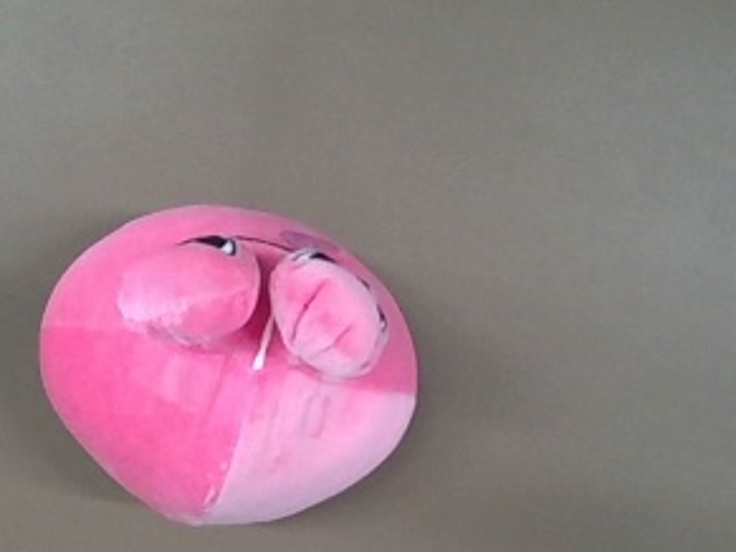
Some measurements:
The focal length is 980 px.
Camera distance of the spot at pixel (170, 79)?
53.9 centimetres
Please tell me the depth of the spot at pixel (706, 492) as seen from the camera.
58.6 centimetres
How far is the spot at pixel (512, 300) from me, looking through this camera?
56.7 centimetres
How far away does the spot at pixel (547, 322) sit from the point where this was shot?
57.0 centimetres
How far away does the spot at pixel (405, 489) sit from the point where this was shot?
56.6 centimetres
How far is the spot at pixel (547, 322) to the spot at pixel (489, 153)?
10.1 centimetres
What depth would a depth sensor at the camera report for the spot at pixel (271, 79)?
54.5 centimetres
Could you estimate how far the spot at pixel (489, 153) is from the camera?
56.1 centimetres
